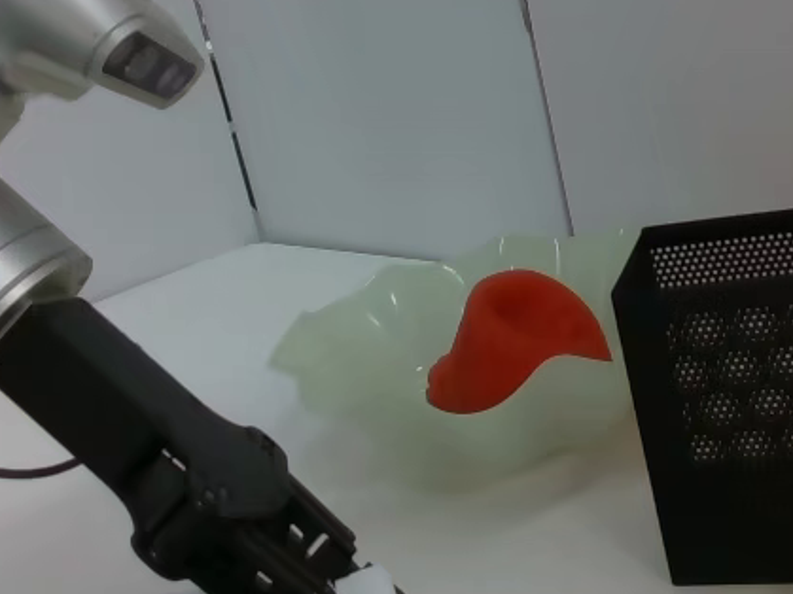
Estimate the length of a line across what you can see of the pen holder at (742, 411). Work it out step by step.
Real size ≈ 12.8 cm
Edges: (719, 218), (765, 584)
Size in the image = sqrt((765 - 719)^2 + (584 - 218)^2) = 369 px
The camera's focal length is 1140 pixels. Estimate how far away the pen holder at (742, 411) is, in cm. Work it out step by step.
Distance from the camera = focal length * real size / size in the image = 1140 * 12.8 / 369 = 39.5 cm
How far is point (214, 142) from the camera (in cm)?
100.2
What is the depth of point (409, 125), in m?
0.819
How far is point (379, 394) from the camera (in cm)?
57.0
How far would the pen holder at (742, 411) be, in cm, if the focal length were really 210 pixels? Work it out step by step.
Distance from the camera = focal length * real size / size in the image = 210 * 12.8 / 369 = 7.3 cm
